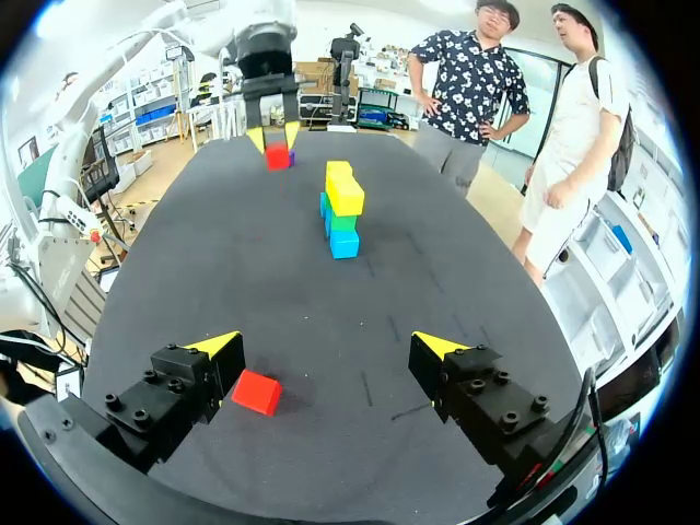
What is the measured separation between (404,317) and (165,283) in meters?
0.300

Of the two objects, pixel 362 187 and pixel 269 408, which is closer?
pixel 269 408

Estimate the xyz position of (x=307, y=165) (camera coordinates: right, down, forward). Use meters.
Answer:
(-0.063, -0.205, 0.501)

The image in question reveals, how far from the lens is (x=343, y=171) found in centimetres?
28.7

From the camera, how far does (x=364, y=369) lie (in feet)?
0.652

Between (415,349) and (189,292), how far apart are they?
0.847 ft

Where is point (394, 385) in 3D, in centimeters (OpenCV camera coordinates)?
(5.5, 12.2, 18.7)

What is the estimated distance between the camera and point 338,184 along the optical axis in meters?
0.259

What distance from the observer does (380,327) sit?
0.232 metres

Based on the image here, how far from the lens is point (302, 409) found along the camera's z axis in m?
0.167

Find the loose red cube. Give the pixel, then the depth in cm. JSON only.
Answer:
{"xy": [258, 393], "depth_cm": 14.8}

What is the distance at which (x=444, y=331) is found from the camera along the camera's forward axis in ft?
0.755

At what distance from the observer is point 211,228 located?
1.066 ft

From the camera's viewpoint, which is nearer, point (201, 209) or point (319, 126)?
point (201, 209)

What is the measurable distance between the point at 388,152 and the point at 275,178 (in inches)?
14.08

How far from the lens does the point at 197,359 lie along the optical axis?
6.6cm

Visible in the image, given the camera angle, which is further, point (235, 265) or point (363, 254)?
point (363, 254)

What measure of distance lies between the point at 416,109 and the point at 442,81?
3.745 m
